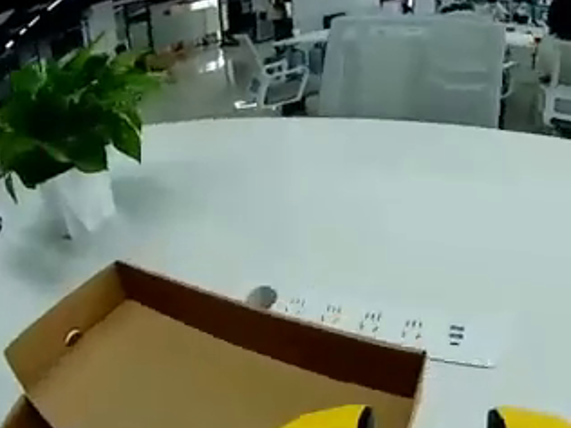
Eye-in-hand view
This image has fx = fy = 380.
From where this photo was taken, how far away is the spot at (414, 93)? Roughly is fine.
0.84 m
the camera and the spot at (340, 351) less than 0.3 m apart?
Yes
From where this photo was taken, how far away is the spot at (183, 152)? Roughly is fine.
0.89 m
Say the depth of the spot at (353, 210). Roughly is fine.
0.53 m
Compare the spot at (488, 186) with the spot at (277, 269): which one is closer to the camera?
The spot at (277, 269)
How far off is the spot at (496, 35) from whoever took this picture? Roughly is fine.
0.71 m
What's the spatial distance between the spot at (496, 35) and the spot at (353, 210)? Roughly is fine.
0.57 m
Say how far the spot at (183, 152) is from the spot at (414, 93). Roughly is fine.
0.57 m
